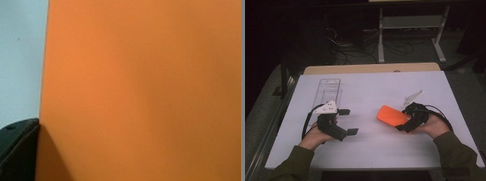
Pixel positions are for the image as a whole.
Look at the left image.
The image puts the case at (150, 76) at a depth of 89 mm.
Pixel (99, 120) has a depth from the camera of 84 mm.
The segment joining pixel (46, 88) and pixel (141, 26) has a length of 37 mm.
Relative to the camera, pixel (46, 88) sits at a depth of 88 mm.
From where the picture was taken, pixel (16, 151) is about 71 mm away.
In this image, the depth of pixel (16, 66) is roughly 174 mm.
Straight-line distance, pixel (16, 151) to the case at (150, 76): 45 mm.
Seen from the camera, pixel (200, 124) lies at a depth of 84 mm.
